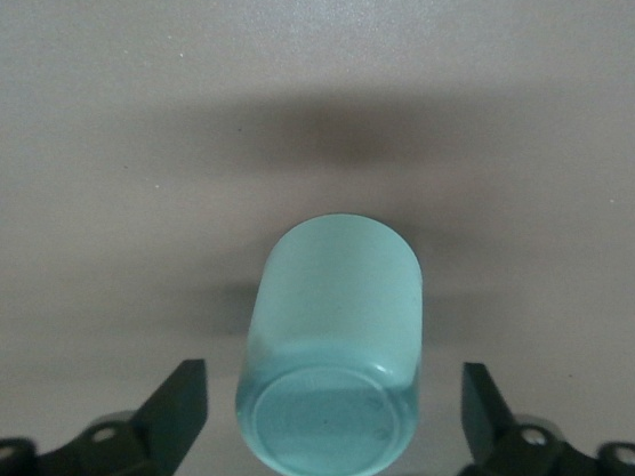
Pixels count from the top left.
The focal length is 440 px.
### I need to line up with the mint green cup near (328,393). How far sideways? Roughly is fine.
left by 1 mm

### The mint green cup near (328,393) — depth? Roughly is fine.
126 mm

